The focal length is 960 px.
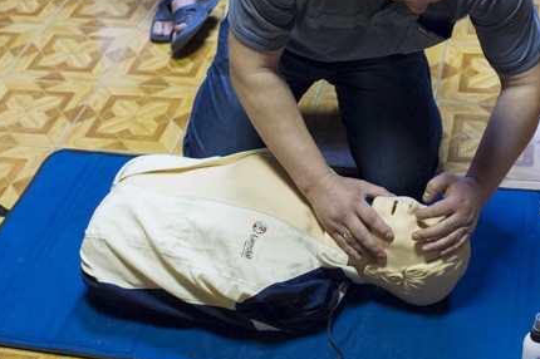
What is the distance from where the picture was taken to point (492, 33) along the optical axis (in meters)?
1.39

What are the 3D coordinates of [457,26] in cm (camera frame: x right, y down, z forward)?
(47, -38, 235)

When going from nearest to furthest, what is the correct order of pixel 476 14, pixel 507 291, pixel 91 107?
pixel 476 14 < pixel 507 291 < pixel 91 107

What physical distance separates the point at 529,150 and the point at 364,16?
629mm

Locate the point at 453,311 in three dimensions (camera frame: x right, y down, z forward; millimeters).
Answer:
(304, 219, 1587)

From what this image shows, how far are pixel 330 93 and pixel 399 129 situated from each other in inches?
18.3

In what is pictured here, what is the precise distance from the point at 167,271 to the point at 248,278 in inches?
5.3

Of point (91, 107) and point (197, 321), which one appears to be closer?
point (197, 321)

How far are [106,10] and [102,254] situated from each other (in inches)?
44.1

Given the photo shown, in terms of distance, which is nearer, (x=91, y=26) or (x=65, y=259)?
(x=65, y=259)

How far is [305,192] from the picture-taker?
4.92 ft

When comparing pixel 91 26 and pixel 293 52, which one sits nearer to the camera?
pixel 293 52

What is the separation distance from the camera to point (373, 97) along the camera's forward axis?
1692mm

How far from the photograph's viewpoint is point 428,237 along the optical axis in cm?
146

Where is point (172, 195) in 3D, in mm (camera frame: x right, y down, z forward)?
(-157, 25, 1582)

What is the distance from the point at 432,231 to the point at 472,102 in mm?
697

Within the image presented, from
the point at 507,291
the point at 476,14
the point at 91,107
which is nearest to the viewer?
the point at 476,14

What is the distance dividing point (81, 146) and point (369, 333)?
80 cm

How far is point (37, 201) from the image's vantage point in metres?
1.89

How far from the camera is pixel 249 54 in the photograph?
1.45 m

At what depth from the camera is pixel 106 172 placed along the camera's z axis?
6.36 ft

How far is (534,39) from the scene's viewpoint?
1.41 meters

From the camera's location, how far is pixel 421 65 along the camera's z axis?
1717 millimetres
